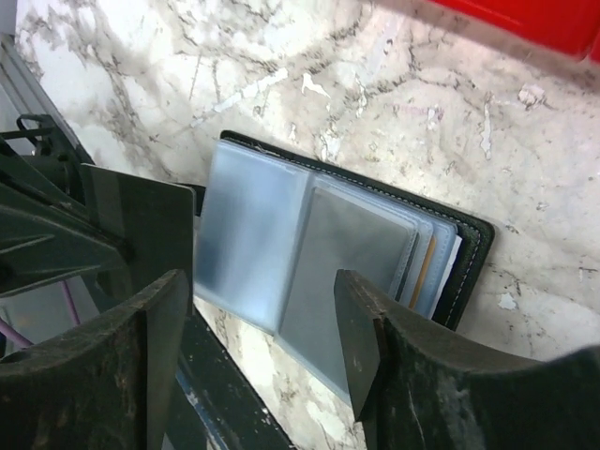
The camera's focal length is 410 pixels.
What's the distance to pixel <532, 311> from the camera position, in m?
About 0.147 m.
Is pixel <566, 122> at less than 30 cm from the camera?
Yes.
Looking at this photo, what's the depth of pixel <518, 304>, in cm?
About 15.0 cm.
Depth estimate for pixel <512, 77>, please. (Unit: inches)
About 5.7 in.
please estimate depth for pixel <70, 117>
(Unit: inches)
About 16.1 in.
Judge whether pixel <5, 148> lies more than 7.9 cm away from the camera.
Yes.
